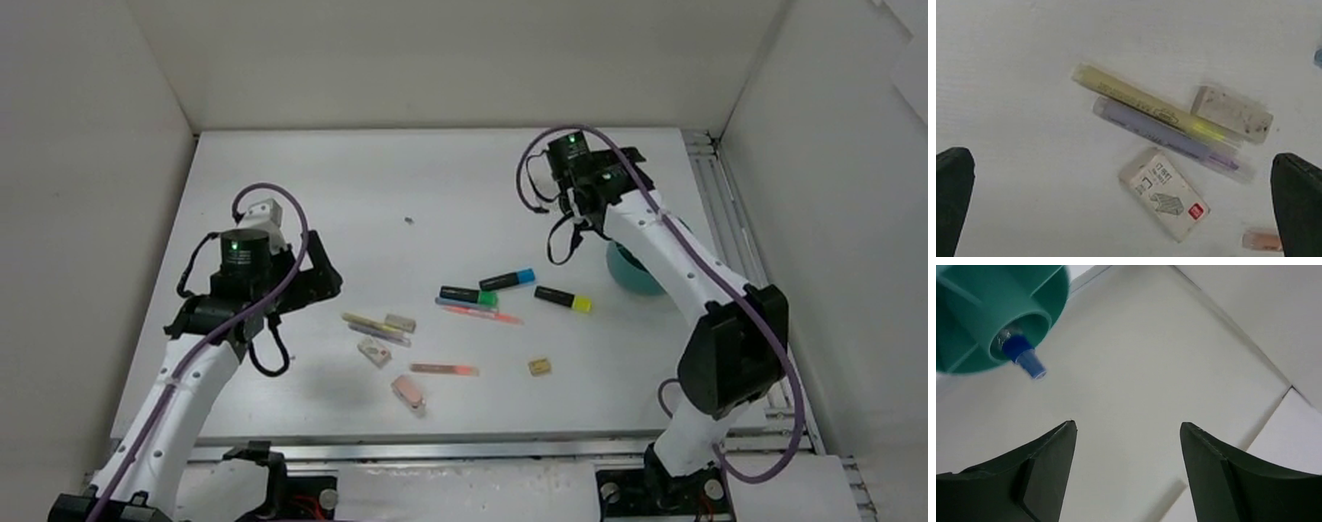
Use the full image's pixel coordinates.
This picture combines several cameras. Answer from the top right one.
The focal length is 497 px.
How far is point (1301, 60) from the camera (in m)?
0.347
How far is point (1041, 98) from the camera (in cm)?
29.2
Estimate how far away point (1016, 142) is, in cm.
28.9
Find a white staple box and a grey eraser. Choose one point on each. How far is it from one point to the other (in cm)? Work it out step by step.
White staple box: at (1168, 194), depth ~ 30.5 cm
Grey eraser: at (1232, 113), depth ~ 32.1 cm
Gap in the image plane ~ 6.5 cm
Depth gap = 32.1 - 30.5 = 1.6 cm
Distance = sqrt(gap in the image plane**2 + depth gap**2) = sqrt(6.5**2 + 1.6**2) = 6.7 cm
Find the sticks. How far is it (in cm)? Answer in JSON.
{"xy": [1143, 100], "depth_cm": 30.3}
